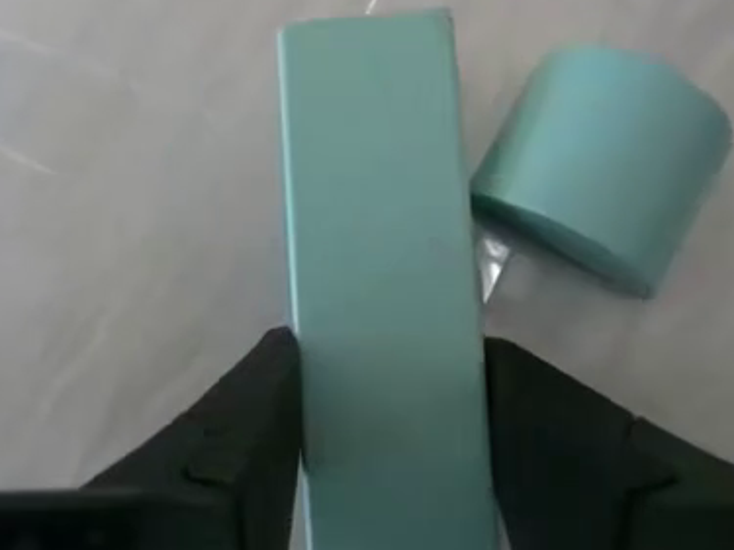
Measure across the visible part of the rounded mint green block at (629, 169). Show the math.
True size ≈ 3.1 cm
Endpoints: (516, 107), (697, 207)
Size in pixels = √((697 - 516)² + (207 - 107)²) = 207 px
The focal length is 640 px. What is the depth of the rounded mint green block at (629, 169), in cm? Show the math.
Distance = focal length · true size / size in pixels = 640 · 3.1 / 207 = 9.6 cm
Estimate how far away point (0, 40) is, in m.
0.117
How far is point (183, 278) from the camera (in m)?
0.109
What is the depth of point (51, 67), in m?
0.115
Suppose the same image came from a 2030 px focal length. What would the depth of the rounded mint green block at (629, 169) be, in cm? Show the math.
Distance = focal length · true size / size in pixels = 2030 · 3.1 / 207 = 30.4 cm
